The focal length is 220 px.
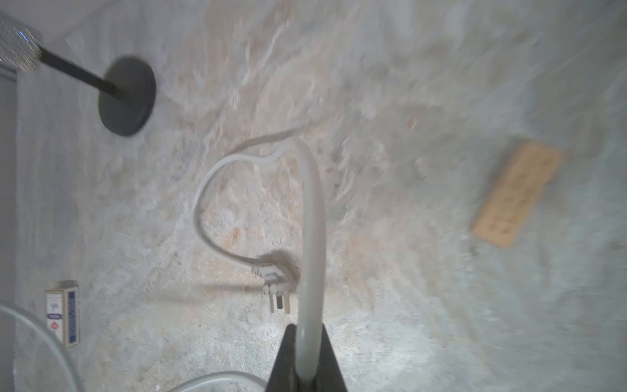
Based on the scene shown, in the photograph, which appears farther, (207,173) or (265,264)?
(207,173)

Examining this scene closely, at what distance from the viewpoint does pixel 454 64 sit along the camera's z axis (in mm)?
196

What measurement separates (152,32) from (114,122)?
142mm

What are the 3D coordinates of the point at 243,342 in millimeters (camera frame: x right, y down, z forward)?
(-72, 150, 261)

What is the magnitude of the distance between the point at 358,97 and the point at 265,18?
0.518 ft

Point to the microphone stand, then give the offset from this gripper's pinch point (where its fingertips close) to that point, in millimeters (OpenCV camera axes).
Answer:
(127, 97), offset (-267, -205, 235)

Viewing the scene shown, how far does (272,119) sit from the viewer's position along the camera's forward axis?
10.21 inches

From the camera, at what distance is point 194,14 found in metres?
0.312

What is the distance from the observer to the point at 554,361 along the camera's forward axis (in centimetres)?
16.6

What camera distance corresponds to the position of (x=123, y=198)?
1.145 ft

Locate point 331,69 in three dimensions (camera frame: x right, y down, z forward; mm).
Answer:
(29, -138, 237)

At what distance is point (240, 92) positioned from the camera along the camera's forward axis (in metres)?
0.277

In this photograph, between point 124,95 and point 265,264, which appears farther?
point 124,95

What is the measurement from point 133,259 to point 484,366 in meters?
0.441

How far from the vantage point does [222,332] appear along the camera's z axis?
0.273m

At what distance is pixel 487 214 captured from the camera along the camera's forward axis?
0.601 feet

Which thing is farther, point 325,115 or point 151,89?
point 151,89

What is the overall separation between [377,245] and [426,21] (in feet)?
0.663
